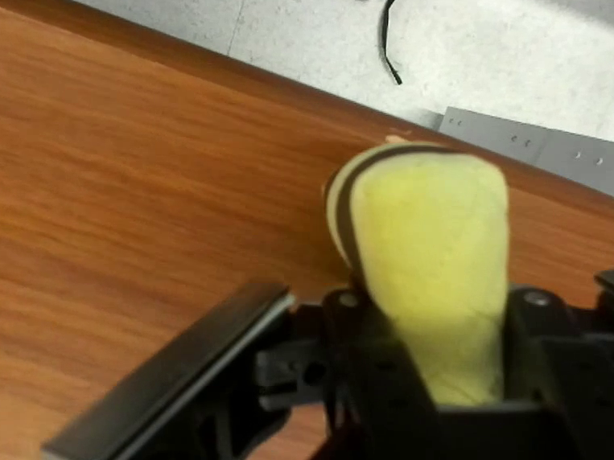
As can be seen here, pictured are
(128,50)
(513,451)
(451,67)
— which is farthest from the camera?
(451,67)

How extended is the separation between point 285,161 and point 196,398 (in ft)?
0.311

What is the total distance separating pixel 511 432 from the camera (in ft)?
0.306

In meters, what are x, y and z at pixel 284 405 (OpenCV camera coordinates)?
(-0.005, 0.037, 0.124)

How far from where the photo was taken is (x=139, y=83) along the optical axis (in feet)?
0.561

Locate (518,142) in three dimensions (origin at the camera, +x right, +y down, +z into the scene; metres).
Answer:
(0.234, -0.097, 0.654)

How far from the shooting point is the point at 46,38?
6.48 inches

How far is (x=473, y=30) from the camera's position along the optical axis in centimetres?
92.6

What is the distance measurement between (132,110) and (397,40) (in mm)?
816

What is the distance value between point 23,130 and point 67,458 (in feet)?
0.384

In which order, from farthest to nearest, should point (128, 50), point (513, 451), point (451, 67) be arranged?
point (451, 67) > point (128, 50) > point (513, 451)

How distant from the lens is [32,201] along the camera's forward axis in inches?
6.94

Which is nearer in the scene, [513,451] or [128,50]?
[513,451]

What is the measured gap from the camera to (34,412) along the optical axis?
0.193 meters

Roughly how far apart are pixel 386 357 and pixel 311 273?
0.089 metres

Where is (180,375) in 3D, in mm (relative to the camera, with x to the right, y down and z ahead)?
(-22, 25, 102)

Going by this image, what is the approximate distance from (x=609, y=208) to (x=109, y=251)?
0.161m

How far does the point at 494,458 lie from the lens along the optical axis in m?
0.087

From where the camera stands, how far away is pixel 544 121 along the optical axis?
98.0 cm

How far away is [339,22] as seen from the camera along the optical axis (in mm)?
911

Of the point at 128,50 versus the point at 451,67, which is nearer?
the point at 128,50

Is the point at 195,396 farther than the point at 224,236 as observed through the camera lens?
No

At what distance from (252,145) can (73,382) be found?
9.6 centimetres
